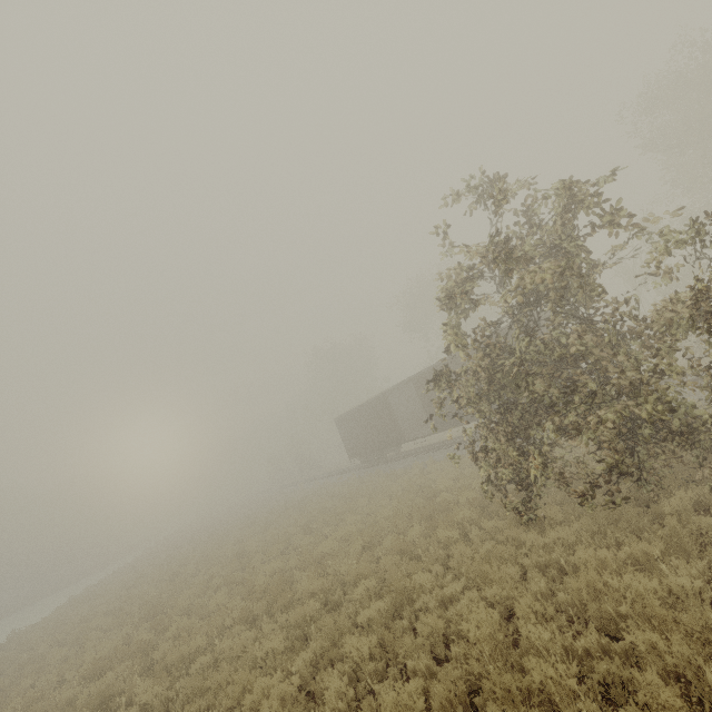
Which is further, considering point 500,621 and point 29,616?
point 29,616

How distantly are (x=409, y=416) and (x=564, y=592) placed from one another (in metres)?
22.0

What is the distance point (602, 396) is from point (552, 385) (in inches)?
31.8

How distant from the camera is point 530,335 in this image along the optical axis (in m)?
7.04

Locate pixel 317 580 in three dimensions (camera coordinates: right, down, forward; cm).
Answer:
(-104, 609, 966)

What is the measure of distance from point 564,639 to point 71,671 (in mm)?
13835

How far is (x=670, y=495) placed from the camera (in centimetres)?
678

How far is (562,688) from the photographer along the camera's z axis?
12.7 ft

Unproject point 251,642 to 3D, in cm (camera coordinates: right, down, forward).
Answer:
(-230, 632, 786)

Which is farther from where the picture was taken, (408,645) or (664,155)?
(664,155)

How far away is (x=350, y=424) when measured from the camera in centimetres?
2859

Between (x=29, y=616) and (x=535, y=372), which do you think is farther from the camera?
(x=29, y=616)

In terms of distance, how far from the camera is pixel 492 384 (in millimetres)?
8297

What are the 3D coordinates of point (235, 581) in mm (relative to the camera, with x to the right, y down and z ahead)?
(-4400, 8212, 12977)

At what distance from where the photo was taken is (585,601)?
16.5 ft

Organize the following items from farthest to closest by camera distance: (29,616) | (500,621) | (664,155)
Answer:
1. (29,616)
2. (664,155)
3. (500,621)

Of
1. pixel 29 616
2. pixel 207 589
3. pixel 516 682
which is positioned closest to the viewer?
pixel 516 682

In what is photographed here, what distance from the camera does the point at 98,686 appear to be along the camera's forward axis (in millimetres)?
8711

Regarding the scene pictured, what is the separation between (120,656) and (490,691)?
1138 centimetres
